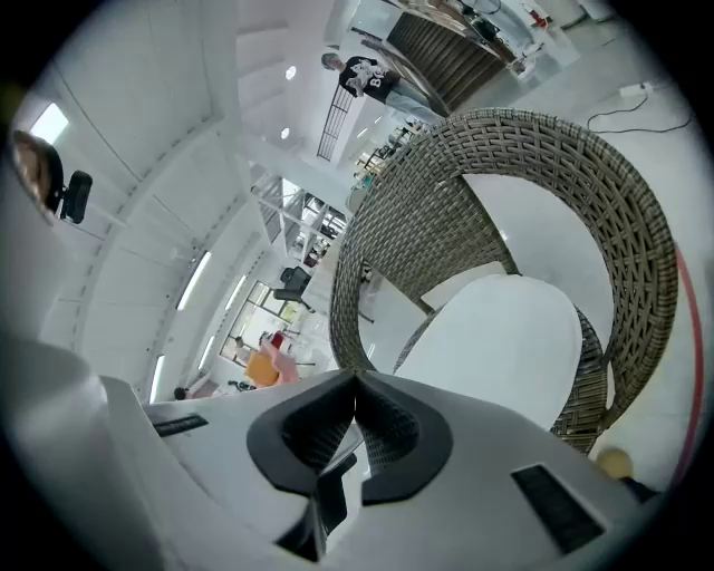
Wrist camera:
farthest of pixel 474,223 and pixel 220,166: pixel 220,166
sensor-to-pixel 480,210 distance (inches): 8.1
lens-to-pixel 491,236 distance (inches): 8.7
